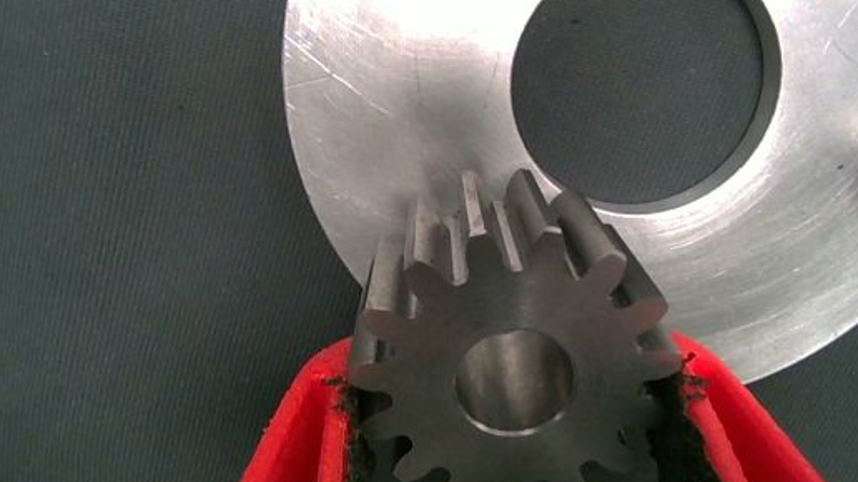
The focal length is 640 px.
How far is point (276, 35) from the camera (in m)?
0.11
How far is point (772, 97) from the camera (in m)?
0.11
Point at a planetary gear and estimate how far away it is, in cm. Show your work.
Location: (507, 349)
Edges: (369, 278), (654, 418)
Apparent span = sqrt((654 - 369)^2 + (418 - 278)^2) = 318 px
True span ≈ 4.1 cm
Depth = focal length * true span / apparent span = 640 * 4.1 / 318 = 8.3 cm
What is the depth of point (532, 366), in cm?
8.9
